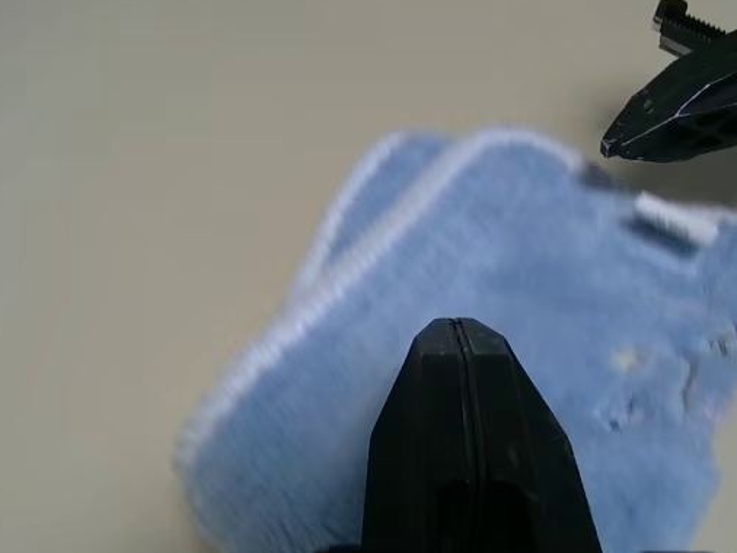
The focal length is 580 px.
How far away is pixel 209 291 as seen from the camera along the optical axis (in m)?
0.226

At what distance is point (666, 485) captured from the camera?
15.6 cm

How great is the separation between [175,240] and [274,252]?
0.044 m

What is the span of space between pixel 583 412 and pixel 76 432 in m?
0.161

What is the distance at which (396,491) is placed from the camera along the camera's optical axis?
7.4cm

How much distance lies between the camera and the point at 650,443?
162mm

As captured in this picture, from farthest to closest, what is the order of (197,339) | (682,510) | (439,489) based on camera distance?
(197,339)
(682,510)
(439,489)

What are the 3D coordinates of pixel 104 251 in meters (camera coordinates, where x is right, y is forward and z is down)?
(-0.110, 0.245, -0.011)

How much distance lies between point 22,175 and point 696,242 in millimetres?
296

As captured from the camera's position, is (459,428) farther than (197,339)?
No

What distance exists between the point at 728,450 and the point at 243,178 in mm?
219

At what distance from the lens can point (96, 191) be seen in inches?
10.65

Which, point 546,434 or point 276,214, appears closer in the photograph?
point 546,434

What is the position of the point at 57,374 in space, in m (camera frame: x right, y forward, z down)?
(-0.109, 0.207, 0.035)

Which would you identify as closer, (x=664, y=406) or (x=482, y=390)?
(x=482, y=390)

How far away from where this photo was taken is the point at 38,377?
0.207 meters

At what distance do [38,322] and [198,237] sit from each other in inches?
2.65

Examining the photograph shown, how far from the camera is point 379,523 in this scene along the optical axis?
0.233 ft

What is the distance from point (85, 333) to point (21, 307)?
0.109ft

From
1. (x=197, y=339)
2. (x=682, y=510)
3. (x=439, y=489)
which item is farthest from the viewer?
(x=197, y=339)

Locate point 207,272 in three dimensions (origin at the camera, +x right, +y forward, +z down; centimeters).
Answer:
(-6.4, 23.3, -0.1)

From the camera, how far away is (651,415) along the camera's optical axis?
16.6 centimetres

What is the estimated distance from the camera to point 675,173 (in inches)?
9.77
